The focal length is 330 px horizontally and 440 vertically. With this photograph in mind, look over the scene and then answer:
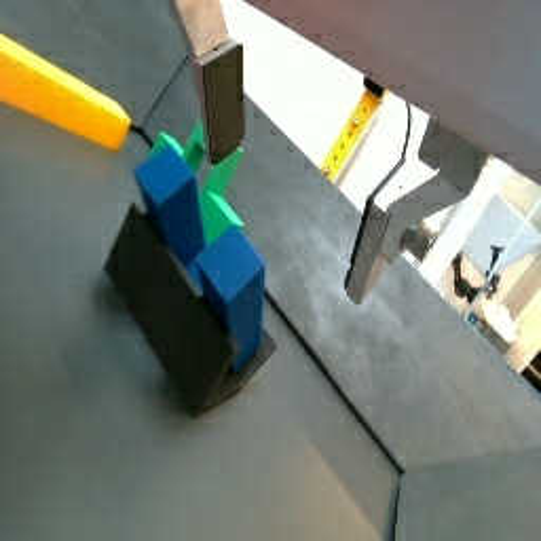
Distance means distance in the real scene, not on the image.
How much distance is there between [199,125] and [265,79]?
12.92 inches

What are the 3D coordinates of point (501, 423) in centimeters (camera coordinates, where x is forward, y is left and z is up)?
(40.8, -29.6, -14.1)

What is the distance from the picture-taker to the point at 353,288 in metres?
0.121

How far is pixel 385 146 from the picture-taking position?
593mm

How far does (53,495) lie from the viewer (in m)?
0.138

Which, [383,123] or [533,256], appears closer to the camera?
[383,123]

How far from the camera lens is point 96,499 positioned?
0.484 ft

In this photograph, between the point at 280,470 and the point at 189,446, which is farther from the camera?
the point at 280,470

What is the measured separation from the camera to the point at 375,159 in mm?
600

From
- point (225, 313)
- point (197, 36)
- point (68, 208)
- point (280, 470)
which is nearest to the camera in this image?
point (197, 36)

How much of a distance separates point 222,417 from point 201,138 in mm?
290

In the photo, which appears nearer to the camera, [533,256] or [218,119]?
[218,119]

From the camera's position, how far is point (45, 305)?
0.199m

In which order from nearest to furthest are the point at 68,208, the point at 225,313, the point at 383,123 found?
the point at 225,313, the point at 68,208, the point at 383,123

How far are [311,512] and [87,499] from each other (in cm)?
15.5

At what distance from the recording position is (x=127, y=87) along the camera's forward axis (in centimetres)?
52.7

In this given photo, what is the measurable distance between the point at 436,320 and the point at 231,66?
425 millimetres

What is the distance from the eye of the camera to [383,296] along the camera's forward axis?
18.43 inches

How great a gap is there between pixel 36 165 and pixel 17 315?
0.154 metres

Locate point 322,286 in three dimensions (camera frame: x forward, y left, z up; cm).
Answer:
(46.5, -8.1, -1.4)

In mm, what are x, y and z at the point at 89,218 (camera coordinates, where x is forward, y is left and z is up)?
(292, 155, 36)

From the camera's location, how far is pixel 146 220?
0.241 metres

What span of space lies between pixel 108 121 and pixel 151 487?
354 millimetres
